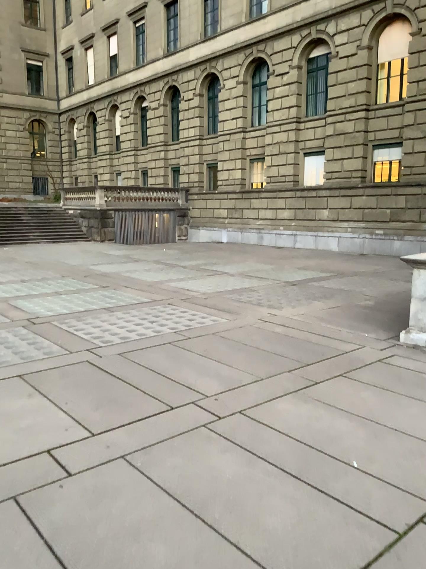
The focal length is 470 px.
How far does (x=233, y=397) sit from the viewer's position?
4324 mm

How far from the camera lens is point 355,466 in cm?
318

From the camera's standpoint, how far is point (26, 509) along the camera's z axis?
2.68 meters

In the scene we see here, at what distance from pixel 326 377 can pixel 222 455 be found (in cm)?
187

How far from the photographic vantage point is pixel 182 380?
4.75 metres

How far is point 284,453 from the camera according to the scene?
3.36m

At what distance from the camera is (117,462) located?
10.5 ft

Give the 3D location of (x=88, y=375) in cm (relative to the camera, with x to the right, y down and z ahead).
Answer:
(-126, 99, 480)

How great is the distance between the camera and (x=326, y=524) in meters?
2.60

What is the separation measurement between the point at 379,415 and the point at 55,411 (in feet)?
8.96

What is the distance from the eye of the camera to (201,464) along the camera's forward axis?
3199mm

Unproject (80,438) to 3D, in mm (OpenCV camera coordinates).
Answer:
(-995, 1199, 3545)

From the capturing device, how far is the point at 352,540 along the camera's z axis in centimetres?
247

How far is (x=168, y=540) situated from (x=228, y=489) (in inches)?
22.6

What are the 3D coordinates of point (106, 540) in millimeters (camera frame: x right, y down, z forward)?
(-549, 1358, 2447)
